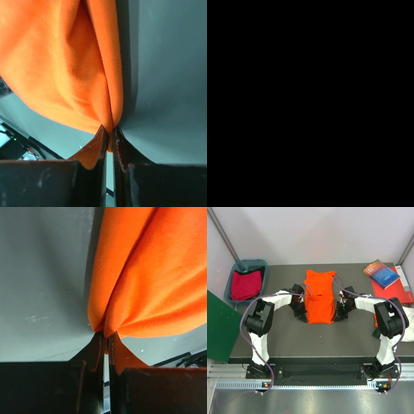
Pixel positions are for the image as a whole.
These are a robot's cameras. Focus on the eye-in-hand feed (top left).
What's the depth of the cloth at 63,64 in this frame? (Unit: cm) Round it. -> 11
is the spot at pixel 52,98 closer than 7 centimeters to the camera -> no
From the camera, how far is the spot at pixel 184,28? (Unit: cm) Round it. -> 7
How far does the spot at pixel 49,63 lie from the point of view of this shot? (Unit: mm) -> 137
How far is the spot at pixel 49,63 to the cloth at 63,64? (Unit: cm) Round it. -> 3
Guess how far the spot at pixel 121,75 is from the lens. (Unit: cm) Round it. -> 10
